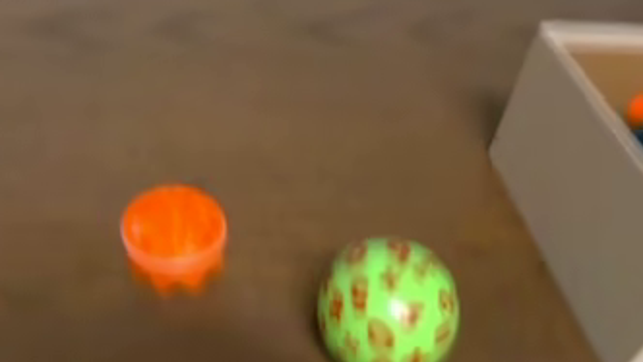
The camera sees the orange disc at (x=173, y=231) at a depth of 13 in.
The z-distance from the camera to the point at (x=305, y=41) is 20 in.
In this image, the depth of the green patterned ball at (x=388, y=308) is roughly 10 in.
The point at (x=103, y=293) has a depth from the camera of 13 in.
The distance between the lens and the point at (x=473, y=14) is 23 in.
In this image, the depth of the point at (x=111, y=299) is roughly 13 in.
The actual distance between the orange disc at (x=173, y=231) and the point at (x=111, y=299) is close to 2 in.
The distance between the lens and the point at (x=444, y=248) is 15 in.
